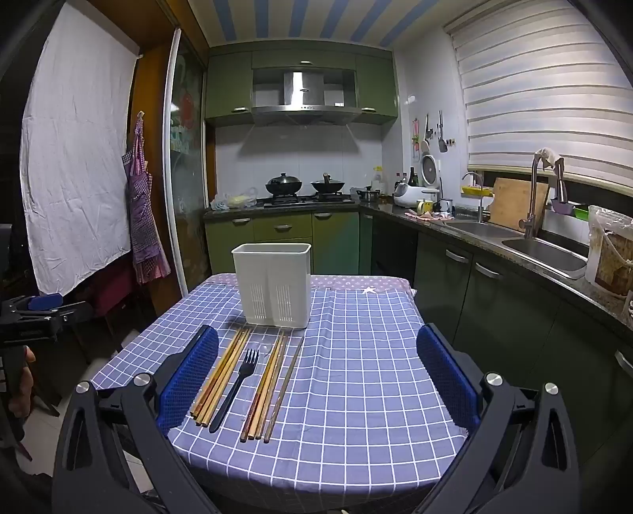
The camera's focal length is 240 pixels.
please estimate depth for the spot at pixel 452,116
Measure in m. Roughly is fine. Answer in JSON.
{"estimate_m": 1.3}
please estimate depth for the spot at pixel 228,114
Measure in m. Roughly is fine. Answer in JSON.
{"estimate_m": 1.7}
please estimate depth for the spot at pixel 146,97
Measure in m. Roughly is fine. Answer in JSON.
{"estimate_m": 1.0}
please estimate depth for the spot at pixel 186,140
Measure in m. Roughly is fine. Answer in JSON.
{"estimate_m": 1.4}
